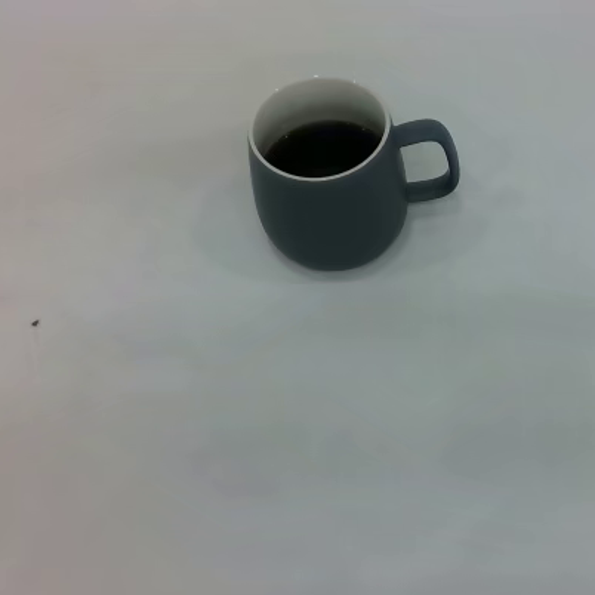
[INFO] the cup width estimate (m): 0.11
